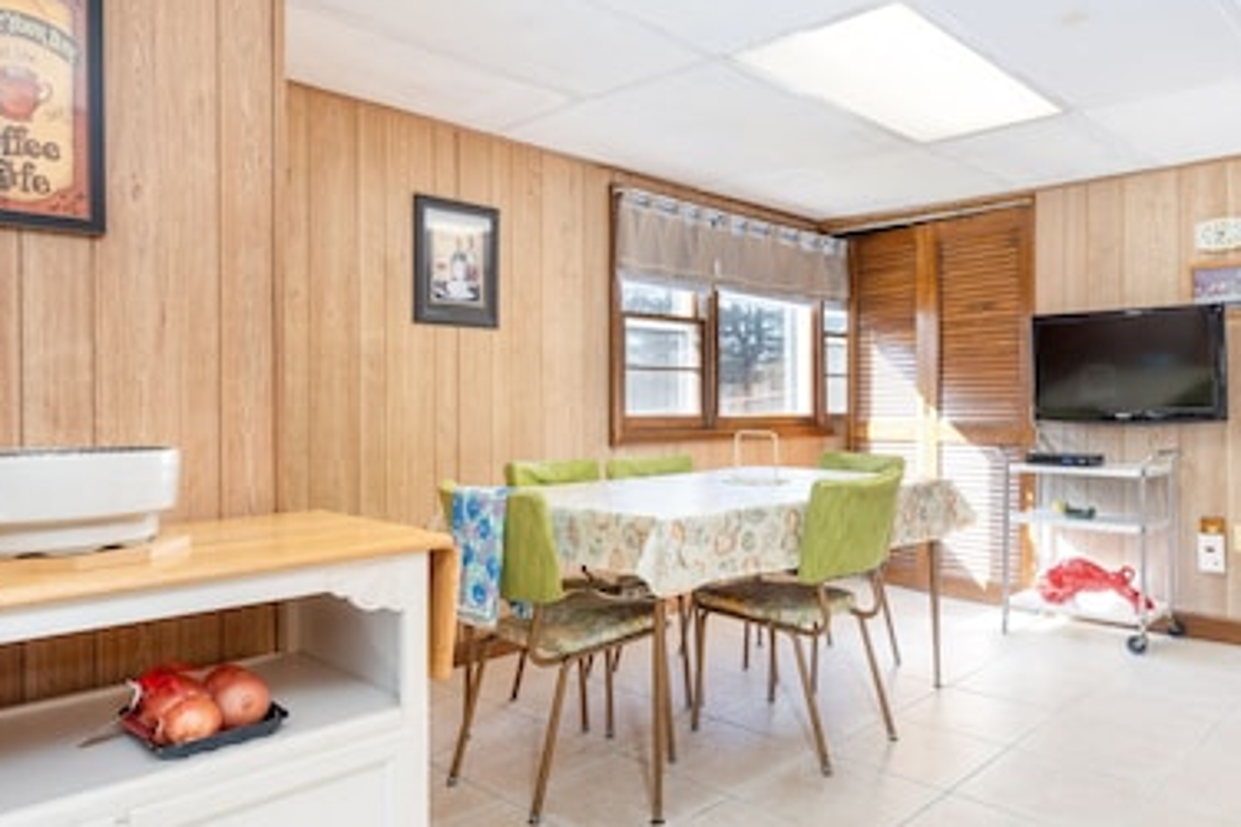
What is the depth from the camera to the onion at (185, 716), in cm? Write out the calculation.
Edges: (157, 717), (222, 717)
Actual size across the line of sight ≈ 9.7 cm
Apparent size = 222 − 157 = 65 px
Focal length ≈ 900 px
Depth = focal length × actual size / apparent size = 900 × 9.7 / 65 = 134.3 cm
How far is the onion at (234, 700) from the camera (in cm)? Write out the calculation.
Edges: (223, 663), (251, 725)
Actual size across the line of sight ≈ 10.7 cm
Apparent size = √((251 − 223)² + (725 − 663)²) = 68 px
Depth = focal length × actual size / apparent size = 900 × 10.7 / 68 = 141.6 cm
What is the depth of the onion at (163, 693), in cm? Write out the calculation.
Edges: (185, 666), (136, 718)
Actual size across the line of sight ≈ 10.9 cm
Apparent size = √((185 − 136)² + (718 − 666)²) = 71 px
Depth = focal length × actual size / apparent size = 900 × 10.9 / 71 = 138.2 cm
